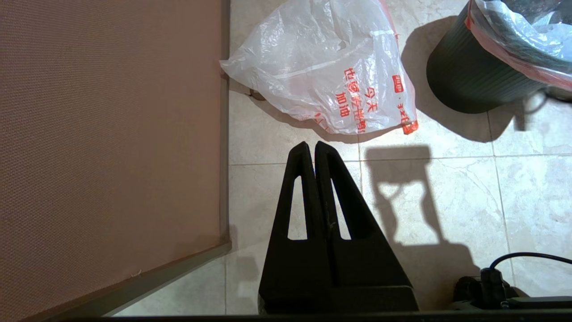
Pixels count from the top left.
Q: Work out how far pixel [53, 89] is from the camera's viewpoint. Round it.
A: 24 cm
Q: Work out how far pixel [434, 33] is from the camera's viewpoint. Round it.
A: 73 cm
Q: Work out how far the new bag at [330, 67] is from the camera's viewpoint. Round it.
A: 61 cm
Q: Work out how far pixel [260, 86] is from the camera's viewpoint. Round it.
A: 62 cm
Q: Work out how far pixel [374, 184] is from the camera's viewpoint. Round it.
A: 66 cm
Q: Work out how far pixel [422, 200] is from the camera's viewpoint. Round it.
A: 65 cm
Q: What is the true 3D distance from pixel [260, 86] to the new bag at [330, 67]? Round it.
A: 15 cm
